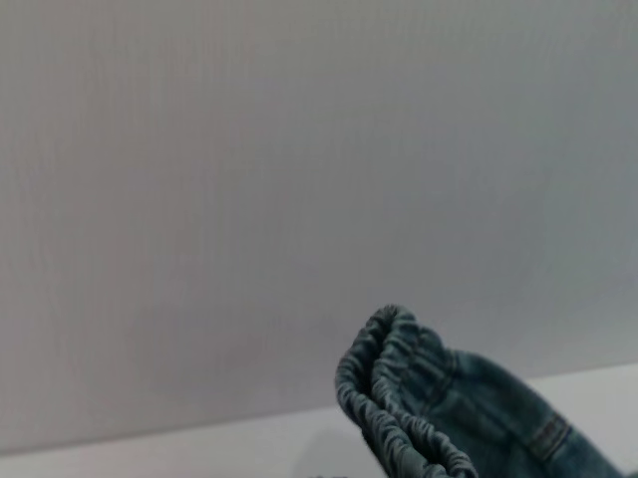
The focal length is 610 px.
From the viewpoint of this photo, point x=231, y=461 is 393 millimetres away.
The distance from the camera to point x=49, y=102 is 271 millimetres.
The camera's distance to point x=409, y=142 comes out to 327 millimetres.
In this image, the depth of point x=246, y=379 is roughly 397 millimetres.
In this image, the depth of point x=100, y=163 is roughly 292 millimetres.
